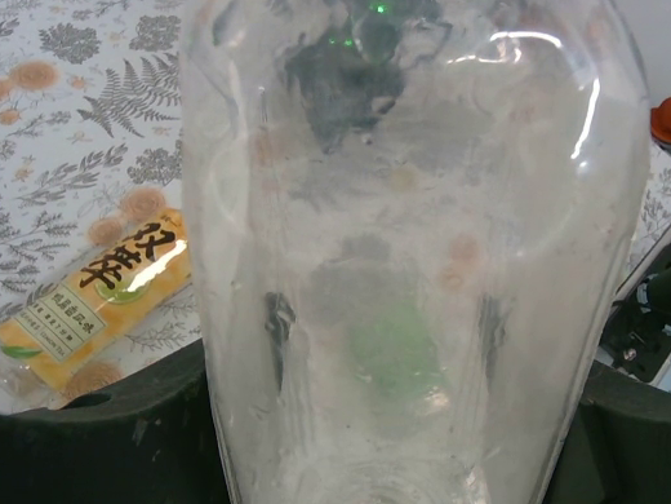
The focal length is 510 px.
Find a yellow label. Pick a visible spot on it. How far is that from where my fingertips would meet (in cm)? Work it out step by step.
Where the fingertips would meet: at (382, 305), depth ≈ 14.9 cm
Yellow label: at (101, 301), depth ≈ 37.2 cm
Forward = object depth − fingertip depth = 37.2 − 14.9 = 22.3 cm
Right of the fingertips ≈ -20.7 cm
Down from the fingertips ≈ 2.6 cm
Straight-line distance = √(forward² + right² + down²) = √(22.3² + (-20.7)² + 2.6²) = 30.5 cm
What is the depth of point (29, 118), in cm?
49.5
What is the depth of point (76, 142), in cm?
49.5
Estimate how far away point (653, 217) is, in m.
0.652
